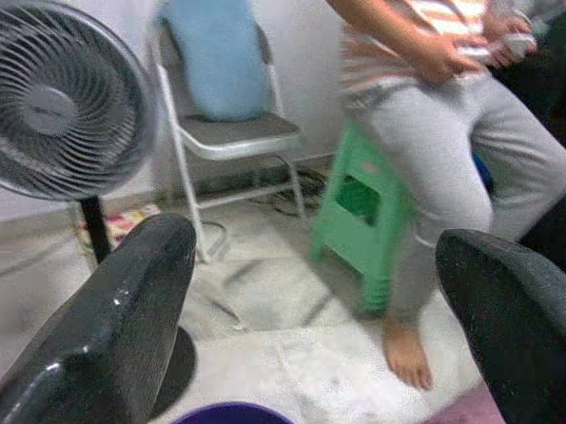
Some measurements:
Range to the spot at (403, 97)? Reply in plain English.
Looks like 32.3in.

Estimate the camera's range to the spot at (68, 41). Reply in plain English.
Somewhere near 19.7in.

How far is the spot at (88, 154) from the spot at (68, 41)? Reply in plain English.
Around 5.8in.

please estimate depth for the spot at (246, 316)
Reply in plain English.
Roughly 41.7in.

checking depth order, the spot at (354, 155) or the spot at (83, 63) nearer the camera? Reply in plain English.
The spot at (83, 63) is closer to the camera.

I'd like the distance from the camera to the spot at (94, 306). Reply in plain English.
Its depth is about 2.5in.

What's the camera's distance to the spot at (88, 154)? Reply in plain English.
The spot at (88, 154) sits about 21.7in away.

